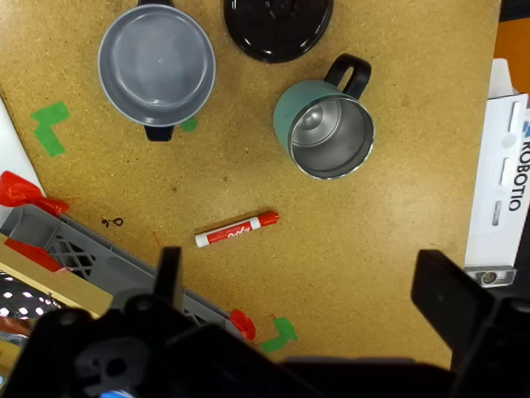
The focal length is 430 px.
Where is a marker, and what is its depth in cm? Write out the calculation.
Pixel: (266, 219)
Edges: (196, 241), (278, 215)
Size in the image = √((278 - 196)² + (241 - 215)²) = 86 px
True size ≈ 12.1 cm
Depth = focal length · true size / size in the image = 430 · 12.1 / 86 = 60.5 cm
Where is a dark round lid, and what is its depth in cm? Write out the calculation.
Pixel: (276, 28)
Edges: (228, 31), (323, 31)
Size in the image = 323 - 228 = 95 px
True size ≈ 10.6 cm
Depth = focal length · true size / size in the image = 430 · 10.6 / 95 = 48.0 cm
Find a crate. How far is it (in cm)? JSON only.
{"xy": [84, 252], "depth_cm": 58.6}
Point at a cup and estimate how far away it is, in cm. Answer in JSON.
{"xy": [323, 123], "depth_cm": 53.0}
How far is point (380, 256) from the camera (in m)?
0.647
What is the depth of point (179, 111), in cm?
50.8
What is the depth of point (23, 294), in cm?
49.4
